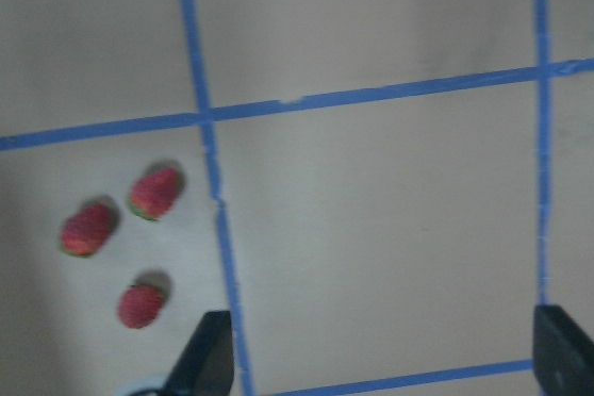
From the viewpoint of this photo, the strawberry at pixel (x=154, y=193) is 34 centimetres away.
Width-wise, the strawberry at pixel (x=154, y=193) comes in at 3 centimetres.
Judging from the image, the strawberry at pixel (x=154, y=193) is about 4 centimetres long.
